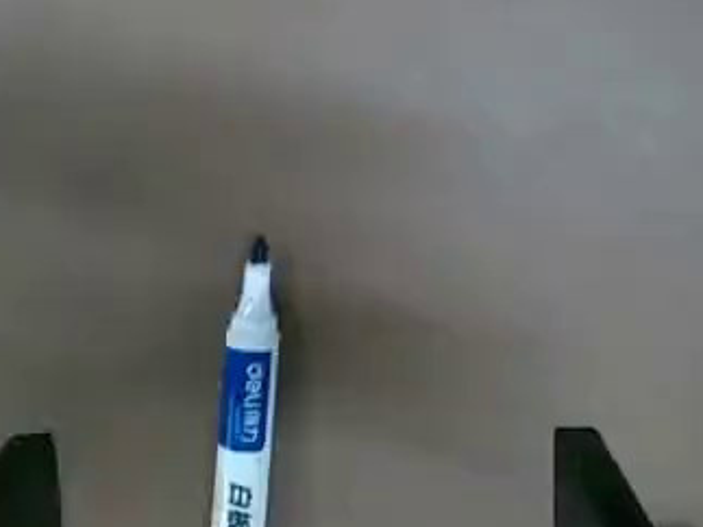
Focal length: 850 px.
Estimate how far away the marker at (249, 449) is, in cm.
23.2
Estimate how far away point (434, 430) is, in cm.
24.0
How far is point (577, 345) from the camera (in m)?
0.238
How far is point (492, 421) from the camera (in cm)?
23.9
